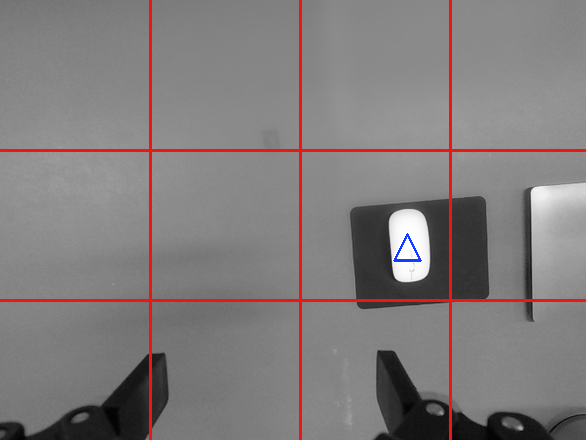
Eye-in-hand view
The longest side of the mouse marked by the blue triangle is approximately 113 mm.
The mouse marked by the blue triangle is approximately 58 mm in width.
